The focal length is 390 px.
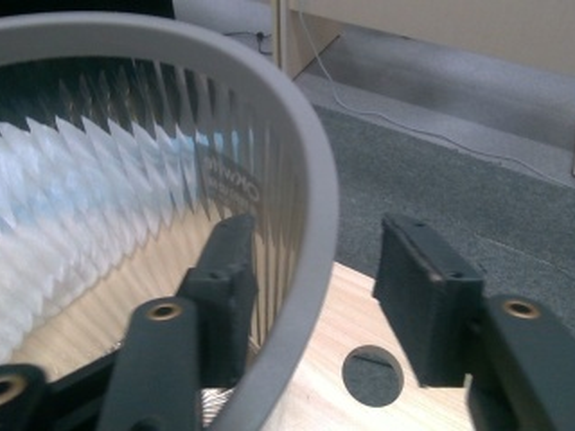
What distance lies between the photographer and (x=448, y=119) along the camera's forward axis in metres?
1.562

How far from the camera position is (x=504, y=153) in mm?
1435

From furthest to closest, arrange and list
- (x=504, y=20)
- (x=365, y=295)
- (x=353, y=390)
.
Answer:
1. (x=504, y=20)
2. (x=365, y=295)
3. (x=353, y=390)

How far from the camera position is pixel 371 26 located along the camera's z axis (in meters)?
1.371

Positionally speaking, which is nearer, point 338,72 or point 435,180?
point 435,180

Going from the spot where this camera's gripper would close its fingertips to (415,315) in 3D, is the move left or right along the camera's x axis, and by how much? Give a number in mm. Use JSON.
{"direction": "right", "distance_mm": 20}

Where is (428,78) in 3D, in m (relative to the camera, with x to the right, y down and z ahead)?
(0.631, -0.616, 1.755)

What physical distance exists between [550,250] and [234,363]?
1349 mm

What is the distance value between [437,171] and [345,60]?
78.3 centimetres

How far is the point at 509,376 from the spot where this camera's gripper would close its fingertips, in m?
0.063

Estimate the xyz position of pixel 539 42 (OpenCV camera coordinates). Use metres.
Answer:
(0.744, -0.512, 1.156)

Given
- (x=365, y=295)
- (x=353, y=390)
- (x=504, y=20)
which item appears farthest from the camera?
(x=504, y=20)

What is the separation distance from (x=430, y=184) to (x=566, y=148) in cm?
58.5

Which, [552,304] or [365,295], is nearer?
[365,295]

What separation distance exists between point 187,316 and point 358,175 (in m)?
1.324

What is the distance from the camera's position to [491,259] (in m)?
1.141

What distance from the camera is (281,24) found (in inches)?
58.87

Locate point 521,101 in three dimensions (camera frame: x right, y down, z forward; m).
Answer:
(0.987, -0.481, 1.651)

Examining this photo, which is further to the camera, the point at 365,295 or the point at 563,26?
the point at 563,26

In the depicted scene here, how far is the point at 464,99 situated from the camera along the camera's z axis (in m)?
1.653

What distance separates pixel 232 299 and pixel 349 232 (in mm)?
1145

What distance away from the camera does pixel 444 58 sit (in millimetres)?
1859

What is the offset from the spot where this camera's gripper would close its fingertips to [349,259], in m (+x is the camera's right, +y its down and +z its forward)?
(0.172, 0.121, 1.028)

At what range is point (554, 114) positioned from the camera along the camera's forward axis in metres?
1.597

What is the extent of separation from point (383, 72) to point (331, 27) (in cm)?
34.5

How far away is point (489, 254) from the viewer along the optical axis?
115.3 centimetres

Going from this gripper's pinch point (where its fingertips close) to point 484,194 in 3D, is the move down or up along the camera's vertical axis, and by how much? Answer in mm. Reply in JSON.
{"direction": "up", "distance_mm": 75}
